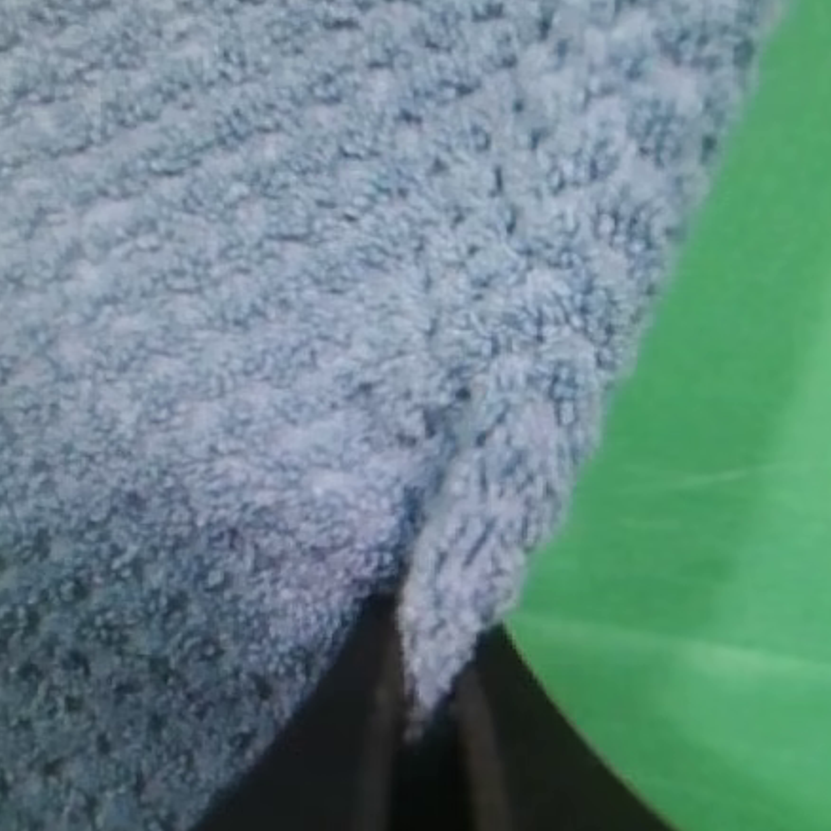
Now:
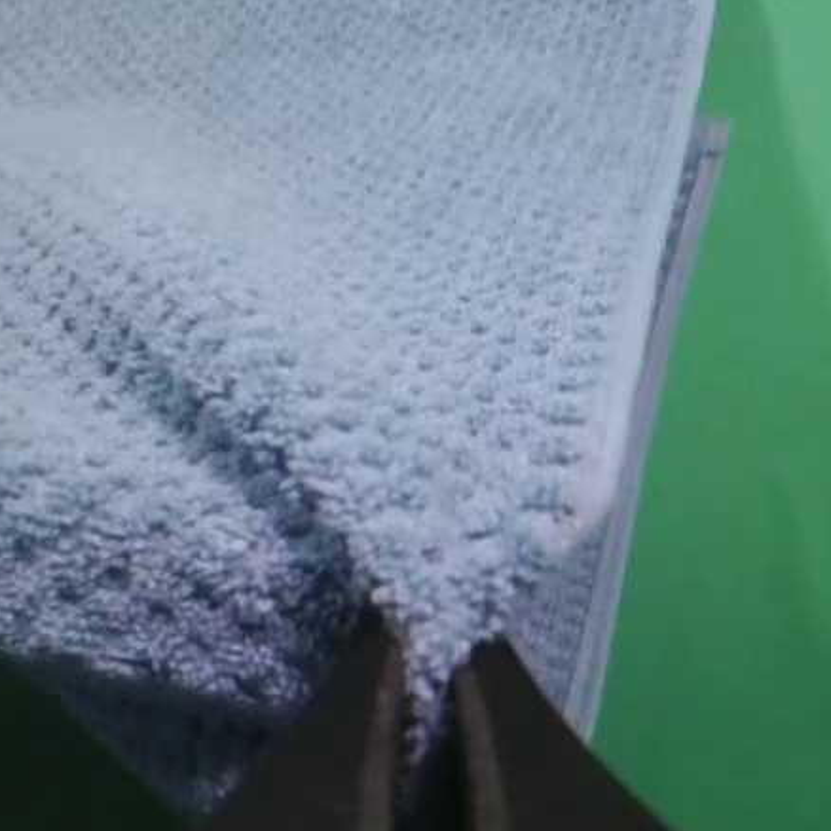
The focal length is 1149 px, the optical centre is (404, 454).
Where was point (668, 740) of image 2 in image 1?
out of view
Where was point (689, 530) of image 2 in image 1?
out of view
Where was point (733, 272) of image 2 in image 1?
out of view
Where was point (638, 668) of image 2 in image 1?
out of view
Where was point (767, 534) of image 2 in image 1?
out of view
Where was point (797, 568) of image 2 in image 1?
out of view
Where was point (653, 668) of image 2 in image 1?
out of view
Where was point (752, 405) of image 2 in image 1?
out of view
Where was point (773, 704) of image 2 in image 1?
out of view
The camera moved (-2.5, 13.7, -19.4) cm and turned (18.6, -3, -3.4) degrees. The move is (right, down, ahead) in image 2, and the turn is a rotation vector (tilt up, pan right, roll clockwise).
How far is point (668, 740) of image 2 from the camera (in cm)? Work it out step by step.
In image 1: out of view, so can't triangulate
Depth ~ 33.3 cm
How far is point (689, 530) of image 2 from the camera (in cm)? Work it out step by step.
In image 1: out of view, so can't triangulate
Depth ~ 34.4 cm
